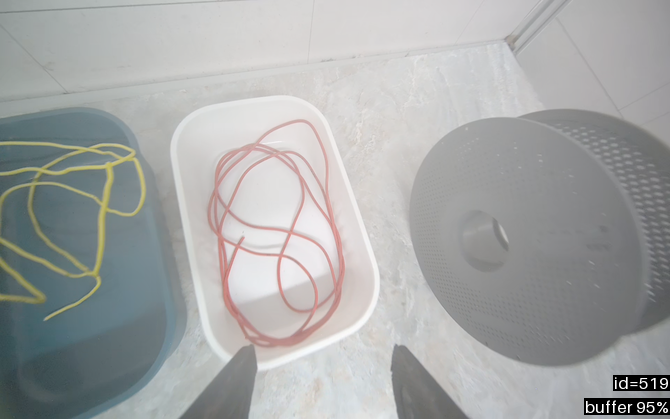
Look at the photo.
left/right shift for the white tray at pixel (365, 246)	Right by 4.5 cm
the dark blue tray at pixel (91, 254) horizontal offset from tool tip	Left by 23.9 cm
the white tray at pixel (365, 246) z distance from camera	23.7 cm
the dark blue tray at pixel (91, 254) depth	24.3 cm
